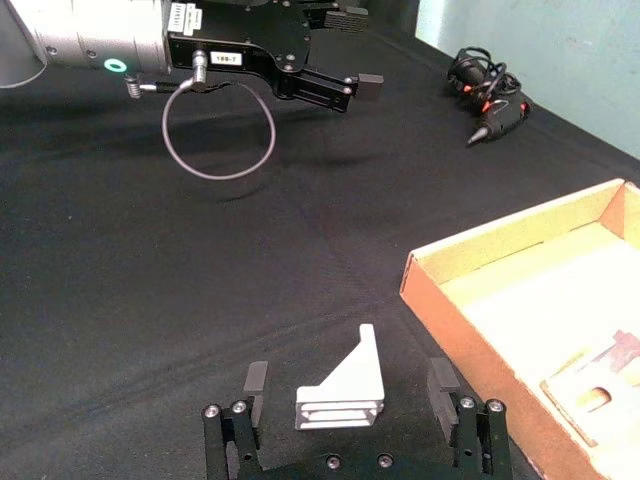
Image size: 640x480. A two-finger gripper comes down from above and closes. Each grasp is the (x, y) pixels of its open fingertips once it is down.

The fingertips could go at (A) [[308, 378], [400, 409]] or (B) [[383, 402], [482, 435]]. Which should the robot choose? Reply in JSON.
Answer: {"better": "A", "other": "finger_hits_object"}

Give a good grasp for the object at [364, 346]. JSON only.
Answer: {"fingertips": [[292, 451], [389, 359]]}

